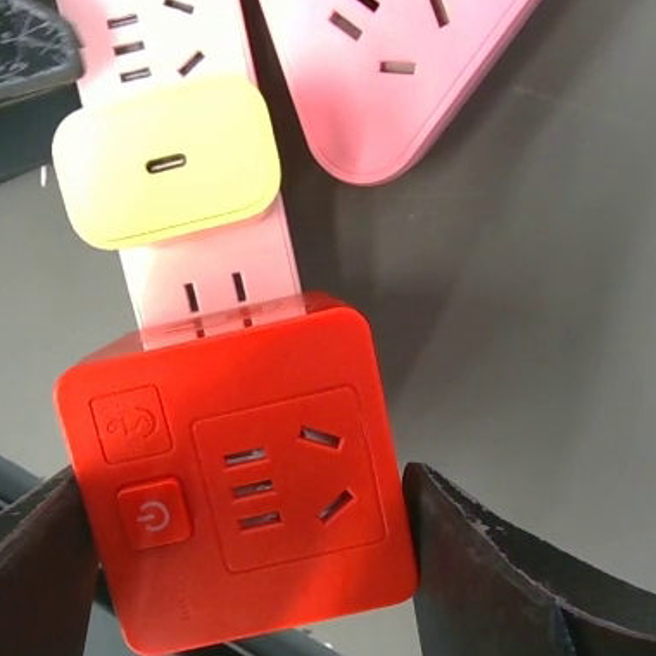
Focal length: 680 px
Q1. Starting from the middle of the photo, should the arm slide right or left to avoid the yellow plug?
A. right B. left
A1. A. right

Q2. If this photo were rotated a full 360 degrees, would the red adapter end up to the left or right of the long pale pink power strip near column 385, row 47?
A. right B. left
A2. B. left

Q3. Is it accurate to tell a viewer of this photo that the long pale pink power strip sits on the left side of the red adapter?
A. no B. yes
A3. A. no

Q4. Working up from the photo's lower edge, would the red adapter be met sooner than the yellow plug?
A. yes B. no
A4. A. yes

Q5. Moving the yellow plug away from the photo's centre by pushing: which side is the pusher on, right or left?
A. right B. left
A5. A. right

